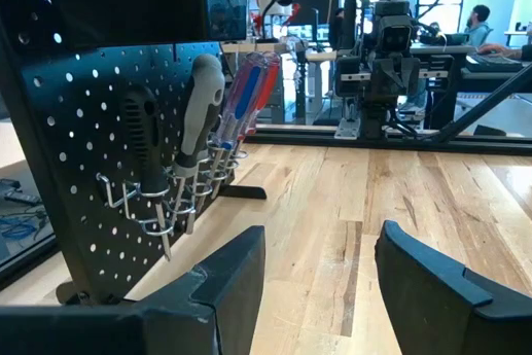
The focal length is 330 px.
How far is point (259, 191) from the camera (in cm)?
53.3
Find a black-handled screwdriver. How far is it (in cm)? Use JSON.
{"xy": [140, 110], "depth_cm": 23.3}
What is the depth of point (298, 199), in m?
0.525
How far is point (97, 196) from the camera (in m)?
0.261
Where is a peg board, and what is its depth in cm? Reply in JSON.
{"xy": [65, 87], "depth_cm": 22.0}
